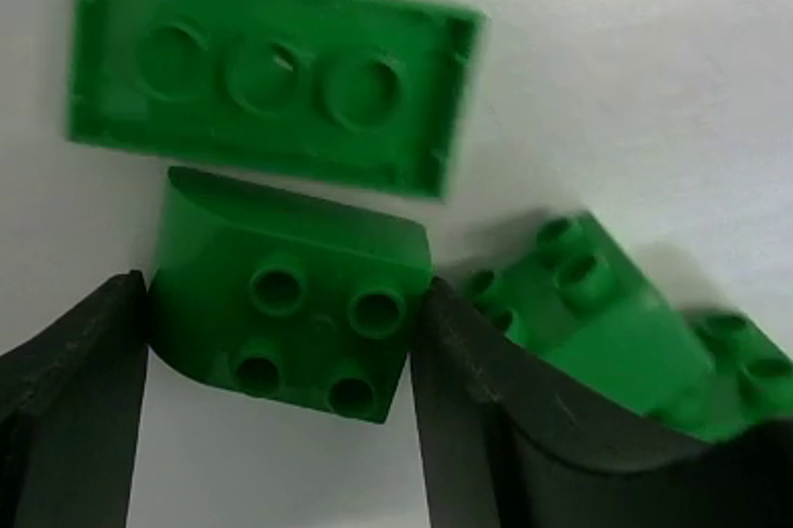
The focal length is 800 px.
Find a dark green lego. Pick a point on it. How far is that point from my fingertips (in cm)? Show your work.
Where the fingertips would meet: pixel (280, 297), depth ≈ 14.9 cm
Dark green lego: pixel (220, 66), depth ≈ 12.5 cm
Ahead = object depth - fingertip depth = 12.5 - 14.9 = -2.4 cm
Right of the fingertips ≈ -0.8 cm
Down from the fingertips ≈ -3.9 cm
Total distance = √(ahead² + right² + down²) = √((-2.4)² + (-0.8)² + (-3.9)²) = 4.6 cm
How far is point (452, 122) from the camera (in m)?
0.129
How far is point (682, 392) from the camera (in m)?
0.129
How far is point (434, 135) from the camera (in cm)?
13.0
